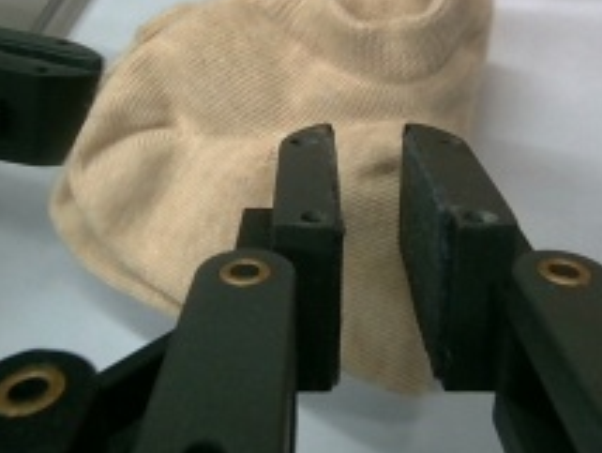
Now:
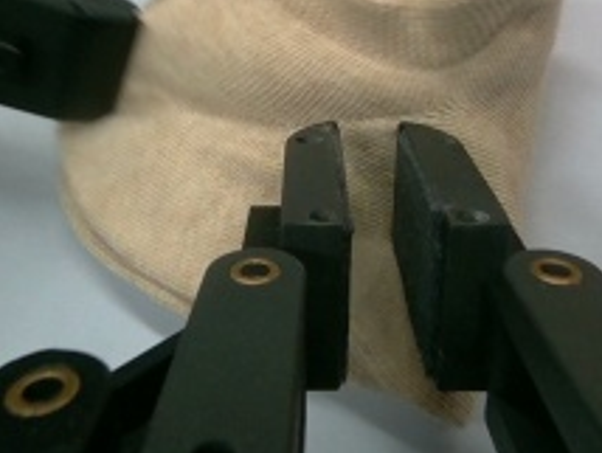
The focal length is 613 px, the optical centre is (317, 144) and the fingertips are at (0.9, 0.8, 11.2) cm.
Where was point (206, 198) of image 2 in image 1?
[203, 216]
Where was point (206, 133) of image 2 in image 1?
[206, 155]
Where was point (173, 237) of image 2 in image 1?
[177, 254]
